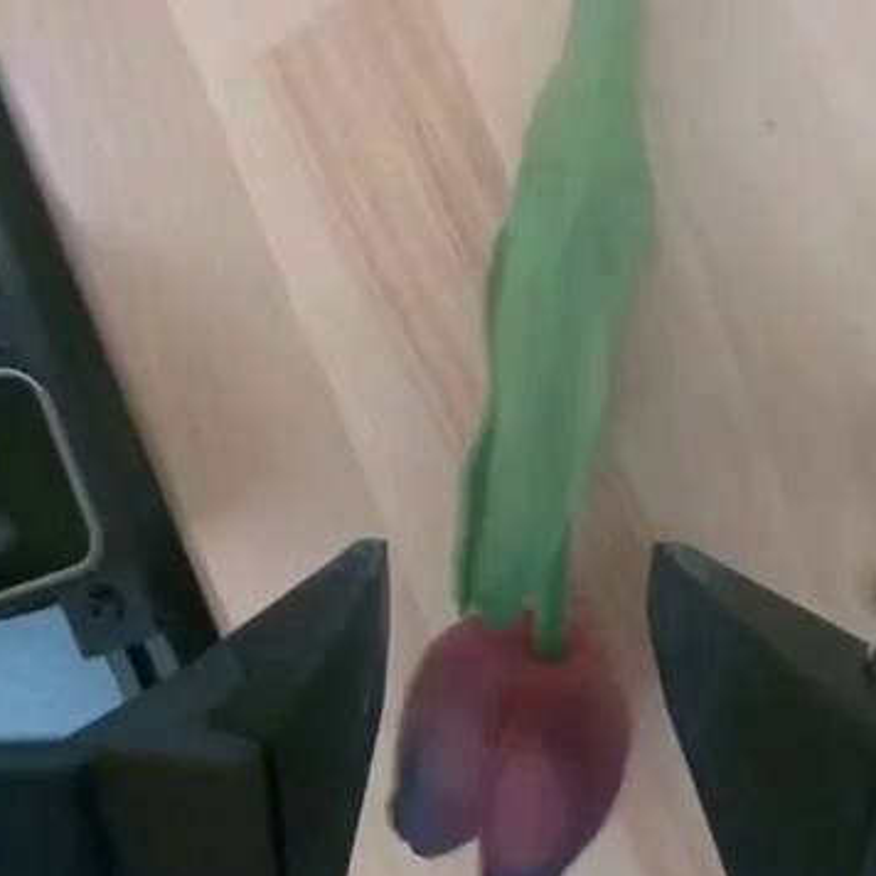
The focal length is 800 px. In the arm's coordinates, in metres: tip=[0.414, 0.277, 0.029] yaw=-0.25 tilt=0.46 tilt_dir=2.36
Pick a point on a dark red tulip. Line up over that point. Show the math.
Dark red tulip: pixel (517, 717)
Spot straight below the gripper: (542, 552)
Offset right in the picture ≈ 0.001 m
Offset up in the picture ≈ -0.020 m
Picture right, in the arm's axes = (cos(yaw), sin(yaw)) = (cos(-0.25), sin(-0.25)) = (0.969, -0.247)
Picture up, in the arm's axes = (-sin(yaw), cos(yaw)) = (0.247, 0.969)
Move = offset right × picture right + offset up × picture up = 0.001 × (0.969, -0.247) + (-0.020) × (0.247, 0.969) = (-0.004, -0.020) m
Goal = tip + move = (0.414, 0.277) + (-0.004, -0.020) = (0.410, 0.257) m
Length of the move = √((-0.004)² + (-0.020)²) = 0.02040 m
Already lined up (within 0.02 m)? 0.02040 ≥ 0.02, so no
